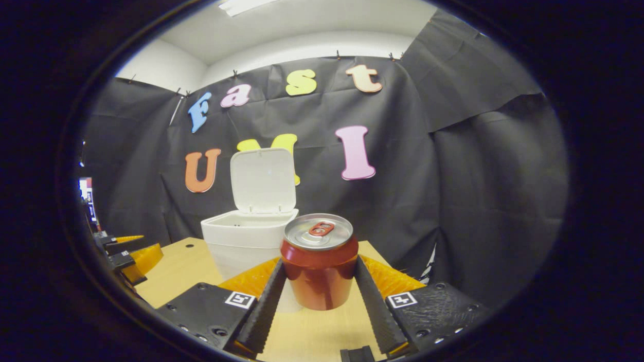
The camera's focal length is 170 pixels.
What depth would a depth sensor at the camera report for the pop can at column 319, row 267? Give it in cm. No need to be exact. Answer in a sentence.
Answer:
Its depth is about 9 cm.
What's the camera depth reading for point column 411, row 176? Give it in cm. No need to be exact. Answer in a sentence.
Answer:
I'd estimate 75 cm.
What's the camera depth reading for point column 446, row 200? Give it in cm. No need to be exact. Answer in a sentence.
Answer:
The depth is 64 cm.
